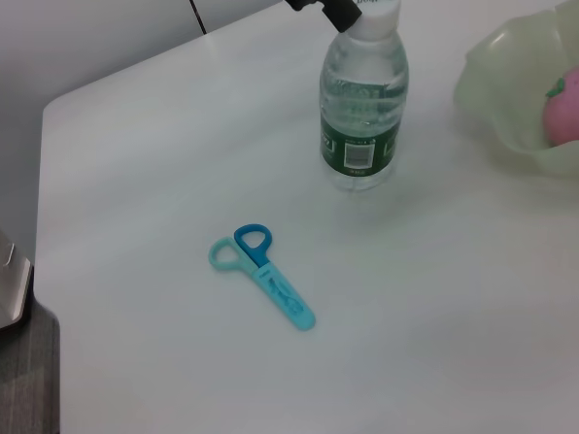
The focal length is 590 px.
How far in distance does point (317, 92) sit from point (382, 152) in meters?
0.189

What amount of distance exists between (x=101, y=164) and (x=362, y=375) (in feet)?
1.313

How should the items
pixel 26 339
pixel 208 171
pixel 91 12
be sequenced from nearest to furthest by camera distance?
pixel 208 171
pixel 91 12
pixel 26 339

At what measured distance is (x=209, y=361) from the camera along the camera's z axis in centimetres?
39.5

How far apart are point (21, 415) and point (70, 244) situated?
3.373 ft

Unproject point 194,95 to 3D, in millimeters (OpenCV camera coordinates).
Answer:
(-110, -142, 687)

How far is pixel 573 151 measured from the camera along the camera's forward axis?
1.189 feet

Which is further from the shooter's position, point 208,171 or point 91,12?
point 91,12

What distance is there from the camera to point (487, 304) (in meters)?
0.365

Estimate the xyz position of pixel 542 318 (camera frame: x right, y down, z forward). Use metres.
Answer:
(0.148, 0.060, 0.347)

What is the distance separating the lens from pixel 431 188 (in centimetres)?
45.5

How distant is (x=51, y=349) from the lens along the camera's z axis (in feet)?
4.955

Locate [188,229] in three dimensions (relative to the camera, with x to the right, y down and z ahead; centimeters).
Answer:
(-8.6, 1.1, 50.6)

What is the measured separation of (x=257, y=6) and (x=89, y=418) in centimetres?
62.7

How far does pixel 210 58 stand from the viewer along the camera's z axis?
750 mm

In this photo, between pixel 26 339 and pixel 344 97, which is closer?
pixel 344 97

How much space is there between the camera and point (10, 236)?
2.910 ft

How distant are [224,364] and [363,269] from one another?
116 millimetres

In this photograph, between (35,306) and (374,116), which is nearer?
(374,116)

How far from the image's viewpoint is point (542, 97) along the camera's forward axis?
0.483 meters

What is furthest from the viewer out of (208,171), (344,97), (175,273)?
(208,171)

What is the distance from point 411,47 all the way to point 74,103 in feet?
1.425

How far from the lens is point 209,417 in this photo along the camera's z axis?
0.363 metres
